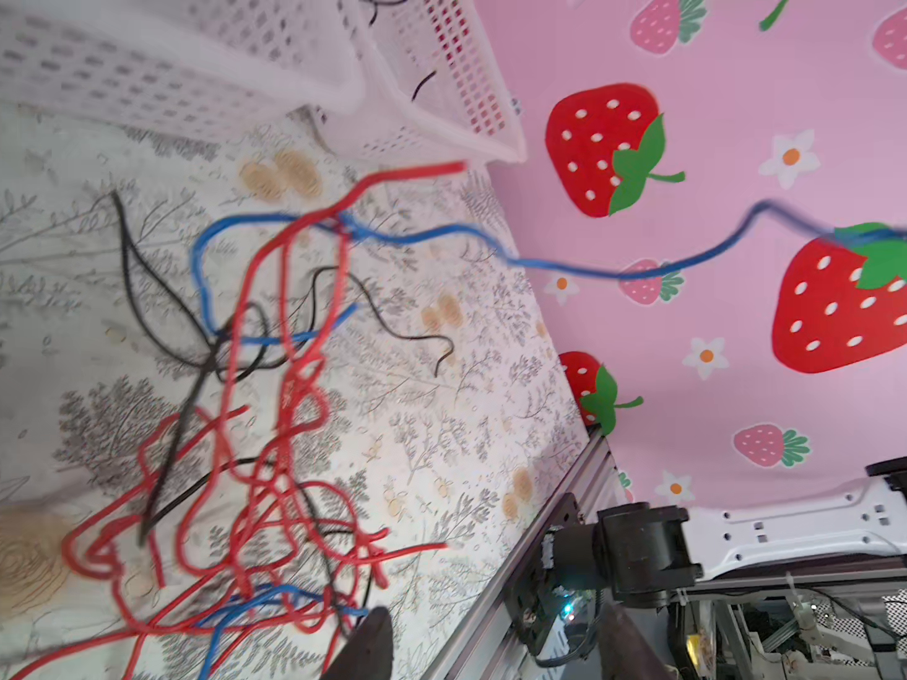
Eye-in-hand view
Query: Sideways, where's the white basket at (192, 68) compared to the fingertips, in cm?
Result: 12.5 to the left
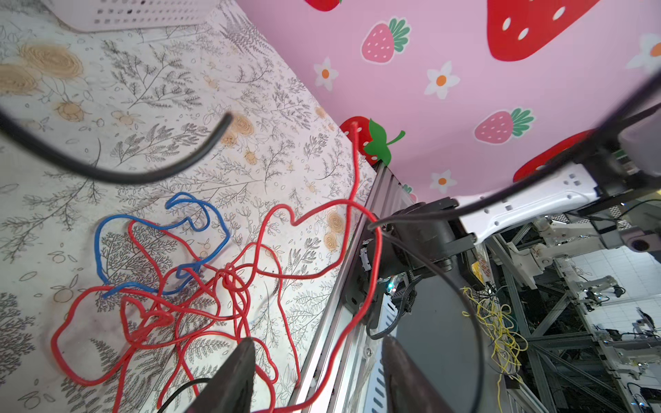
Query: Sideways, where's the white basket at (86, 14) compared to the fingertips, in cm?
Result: 22.5 to the left
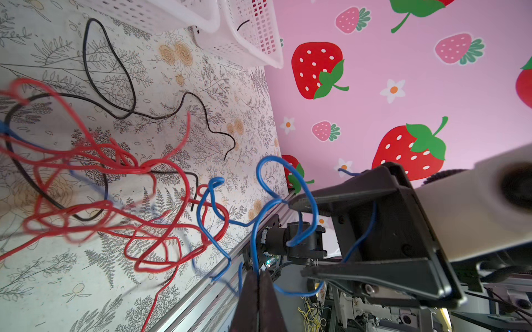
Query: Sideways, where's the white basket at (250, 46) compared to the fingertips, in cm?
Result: 1.0 to the left
